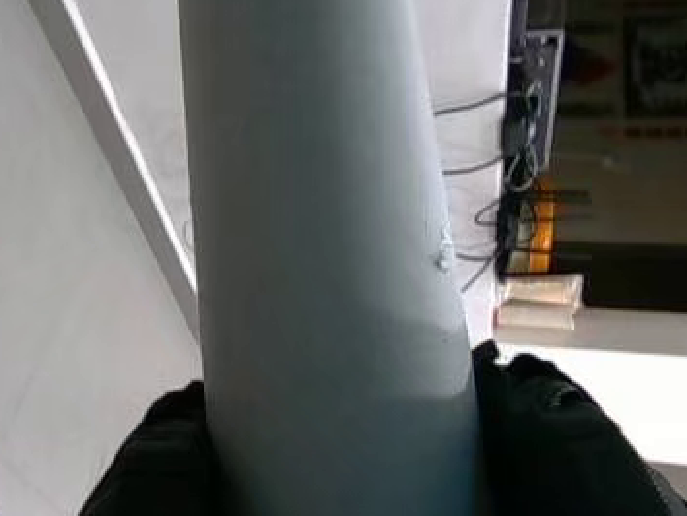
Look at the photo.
Looking through the camera, the leg located at (328, 253) is about 3 inches away.
The Euclidean distance from point (218, 208) to point (618, 507) measures 2 inches.
The straight-line distance between the leg located at (328, 253) and point (193, 511) is 1 inch.
Point (259, 183) is at a depth of 3 inches.
From the viewpoint of this photo, point (193, 511) is 3 inches away.
Point (286, 204) appears at a camera distance of 3 inches.
The distance from the camera to point (534, 419) comes out to 3 inches.
The picture puts point (109, 491) at a depth of 3 inches.
